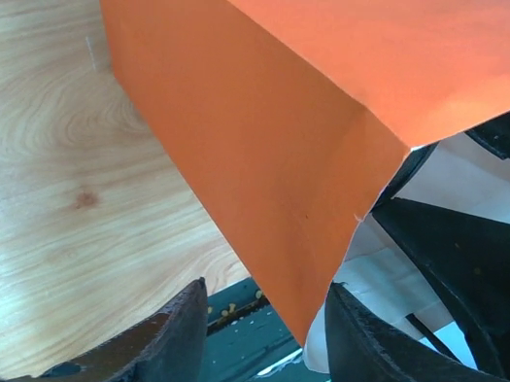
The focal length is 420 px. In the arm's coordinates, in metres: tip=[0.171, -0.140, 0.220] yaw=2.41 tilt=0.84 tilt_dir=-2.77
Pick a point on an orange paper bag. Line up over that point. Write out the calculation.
Orange paper bag: pixel (432, 72)
Where the gripper would land: (145, 219)
Error right in the picture ≈ 0.017 m
Error up in the picture ≈ 0.065 m
Picture right, in the arm's axes = (cos(yaw), sin(yaw)) = (cos(2.41), sin(2.41)) = (-0.744, 0.668)
Picture up, in the arm's axes = (-sin(yaw), cos(yaw)) = (-0.668, -0.744)
Move = error right × picture right + error up × picture up = 0.017 × (-0.744, 0.668) + 0.065 × (-0.668, -0.744) = (-0.056, -0.037) m
Target = tip + move = (0.171, -0.140) + (-0.056, -0.037) = (0.115, -0.177) m
Distance to move = √((-0.056)² + (-0.037)²) = 0.067 m
Lined up before the move (within 0.02 m)? 0.067 ≥ 0.02, so no
